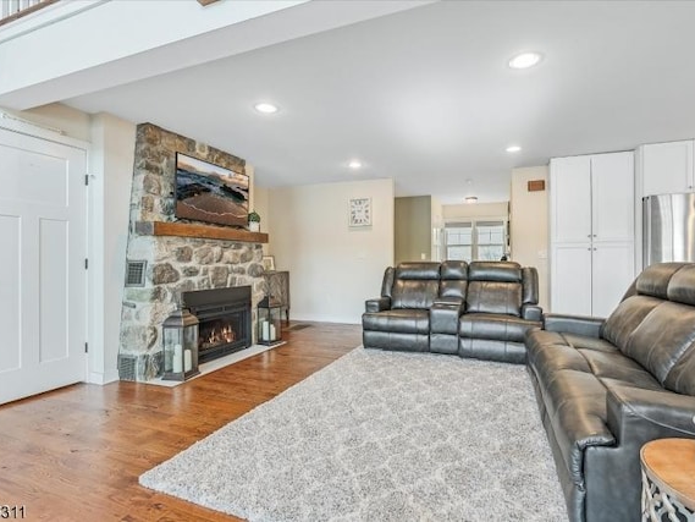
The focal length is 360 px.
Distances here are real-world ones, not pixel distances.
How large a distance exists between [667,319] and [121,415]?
3454mm

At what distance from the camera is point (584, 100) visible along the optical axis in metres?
2.90

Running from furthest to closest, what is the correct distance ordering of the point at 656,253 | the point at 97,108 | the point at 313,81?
the point at 656,253, the point at 97,108, the point at 313,81

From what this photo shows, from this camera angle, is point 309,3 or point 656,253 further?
point 656,253

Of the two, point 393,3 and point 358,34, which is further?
point 358,34

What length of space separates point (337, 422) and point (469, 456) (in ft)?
2.69

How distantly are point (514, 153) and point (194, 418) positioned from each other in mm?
4307

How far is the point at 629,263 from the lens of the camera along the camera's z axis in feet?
14.1

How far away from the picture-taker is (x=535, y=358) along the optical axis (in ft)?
8.17

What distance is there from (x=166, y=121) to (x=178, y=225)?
97cm

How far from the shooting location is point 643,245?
410 cm

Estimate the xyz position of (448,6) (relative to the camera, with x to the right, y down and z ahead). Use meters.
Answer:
(0.51, -1.27, 1.81)

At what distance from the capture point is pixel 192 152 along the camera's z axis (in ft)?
13.0

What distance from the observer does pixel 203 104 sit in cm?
301

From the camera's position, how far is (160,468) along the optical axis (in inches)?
71.6

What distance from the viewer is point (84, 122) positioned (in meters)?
3.27

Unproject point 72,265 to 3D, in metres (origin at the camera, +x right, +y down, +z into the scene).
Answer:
(-2.37, 0.04, 3.18)

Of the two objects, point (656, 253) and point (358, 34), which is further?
point (656, 253)

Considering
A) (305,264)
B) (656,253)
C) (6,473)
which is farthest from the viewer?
(305,264)

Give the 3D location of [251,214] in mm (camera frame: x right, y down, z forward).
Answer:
(-1235, -596, 4692)

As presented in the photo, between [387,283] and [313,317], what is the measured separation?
7.04 feet

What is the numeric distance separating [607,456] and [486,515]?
20.9 inches

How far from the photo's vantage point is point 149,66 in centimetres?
207
